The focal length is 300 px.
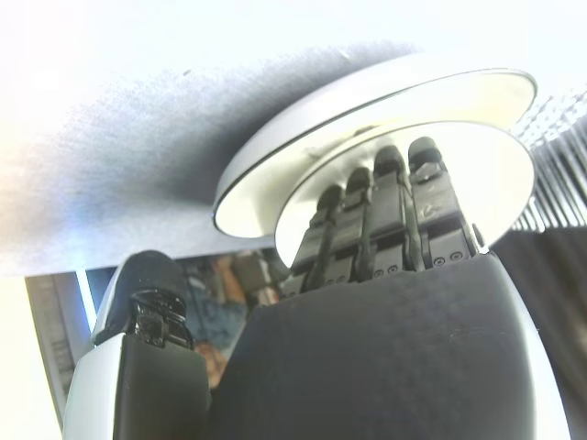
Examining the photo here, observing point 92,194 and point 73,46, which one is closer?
point 73,46

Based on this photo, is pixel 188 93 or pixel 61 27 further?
pixel 188 93

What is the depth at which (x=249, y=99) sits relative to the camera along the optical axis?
0.391 ft

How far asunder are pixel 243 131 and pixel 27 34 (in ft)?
0.259

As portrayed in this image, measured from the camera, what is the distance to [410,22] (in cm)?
10.9

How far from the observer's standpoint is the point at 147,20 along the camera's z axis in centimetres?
7.5

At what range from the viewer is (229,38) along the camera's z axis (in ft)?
0.292

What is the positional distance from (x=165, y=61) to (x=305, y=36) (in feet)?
0.146

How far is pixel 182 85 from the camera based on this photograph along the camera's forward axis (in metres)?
0.100

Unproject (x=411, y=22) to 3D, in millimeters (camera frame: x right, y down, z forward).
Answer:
(35, -77, 109)

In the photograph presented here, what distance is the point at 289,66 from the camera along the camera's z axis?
10.9cm

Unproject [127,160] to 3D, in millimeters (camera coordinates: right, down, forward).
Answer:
(-80, -31, 129)

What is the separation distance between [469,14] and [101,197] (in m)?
0.183

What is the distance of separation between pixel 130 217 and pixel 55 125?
0.096 meters

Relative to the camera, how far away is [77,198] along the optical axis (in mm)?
142

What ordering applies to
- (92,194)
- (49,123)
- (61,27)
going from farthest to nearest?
1. (92,194)
2. (49,123)
3. (61,27)

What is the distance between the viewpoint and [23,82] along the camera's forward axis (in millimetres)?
78

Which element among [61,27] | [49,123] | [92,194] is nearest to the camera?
[61,27]

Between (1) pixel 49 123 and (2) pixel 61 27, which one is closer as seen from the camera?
(2) pixel 61 27

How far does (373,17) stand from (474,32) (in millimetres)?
57

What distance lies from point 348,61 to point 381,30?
0.016 metres

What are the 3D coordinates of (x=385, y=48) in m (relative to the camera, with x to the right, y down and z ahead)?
(0.028, -0.073, 0.118)

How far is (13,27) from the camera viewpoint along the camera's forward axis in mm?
65
